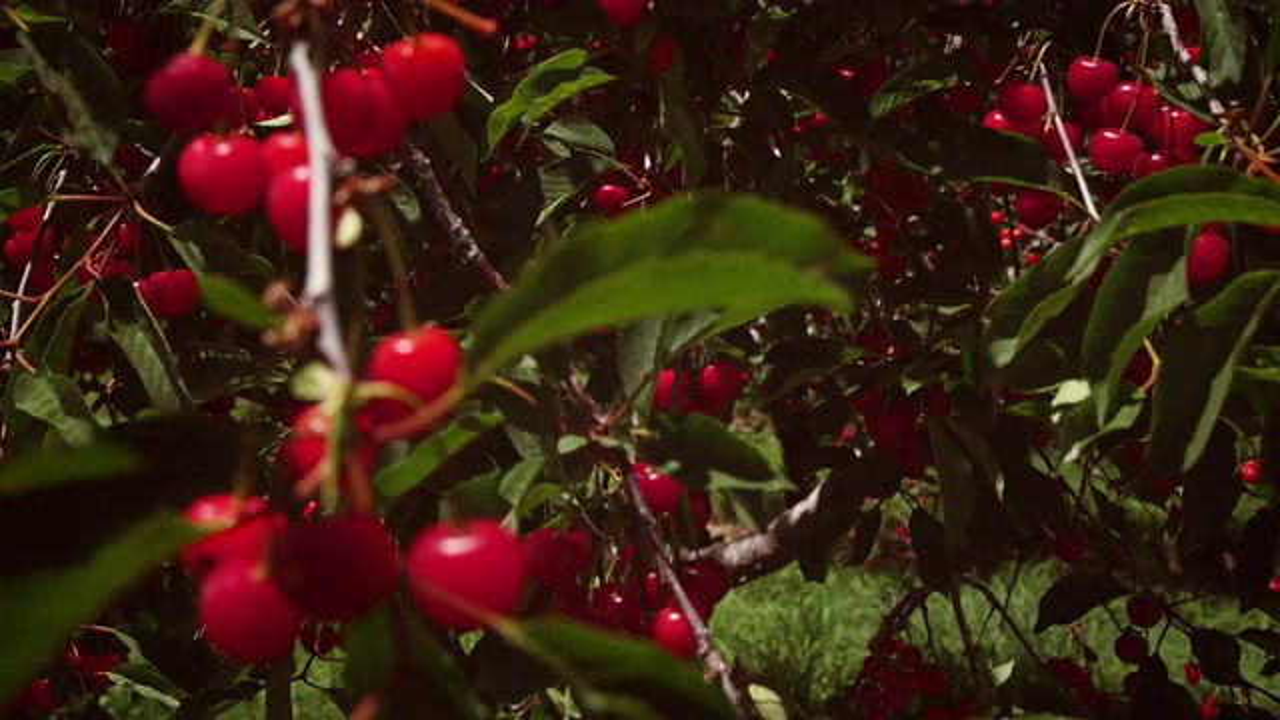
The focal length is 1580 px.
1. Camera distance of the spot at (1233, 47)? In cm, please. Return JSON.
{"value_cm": 54.5}
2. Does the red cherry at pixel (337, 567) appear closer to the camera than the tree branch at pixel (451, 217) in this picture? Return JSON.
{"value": true}
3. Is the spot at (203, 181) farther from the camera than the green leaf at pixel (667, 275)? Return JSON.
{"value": true}
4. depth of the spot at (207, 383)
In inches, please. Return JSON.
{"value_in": 21.1}
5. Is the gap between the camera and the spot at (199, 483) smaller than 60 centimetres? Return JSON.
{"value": true}
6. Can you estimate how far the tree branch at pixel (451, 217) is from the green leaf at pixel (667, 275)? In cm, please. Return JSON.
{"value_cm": 21.1}
